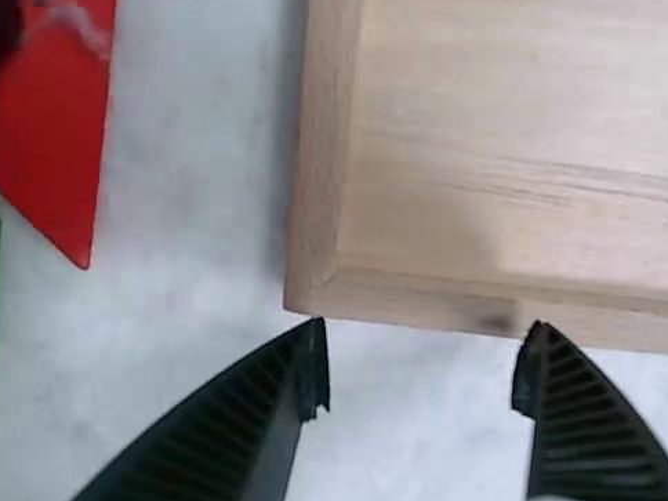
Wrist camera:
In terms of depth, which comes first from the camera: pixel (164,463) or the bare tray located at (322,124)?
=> pixel (164,463)
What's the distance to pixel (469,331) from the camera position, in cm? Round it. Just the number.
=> 13
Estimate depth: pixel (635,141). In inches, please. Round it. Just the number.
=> 5
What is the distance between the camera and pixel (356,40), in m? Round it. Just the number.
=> 0.12
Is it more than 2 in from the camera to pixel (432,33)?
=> Yes
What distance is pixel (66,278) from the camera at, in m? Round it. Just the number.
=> 0.14
